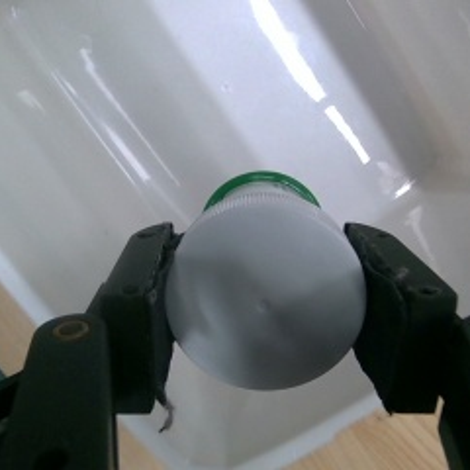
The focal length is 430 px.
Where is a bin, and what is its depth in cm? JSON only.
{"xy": [104, 118], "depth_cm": 23.6}
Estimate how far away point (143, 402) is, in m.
0.077
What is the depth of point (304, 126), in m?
0.231
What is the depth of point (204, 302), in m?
0.083
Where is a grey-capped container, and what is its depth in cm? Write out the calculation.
Pixel: (265, 294)
Edge pixels: (207, 371), (324, 214)
Apparent size = sqrt((324 - 207)^2 + (371 - 214)^2) = 196 px
Real size ≈ 3.9 cm
Distance = focal length * real size / apparent size = 430 * 3.9 / 196 = 8.6 cm
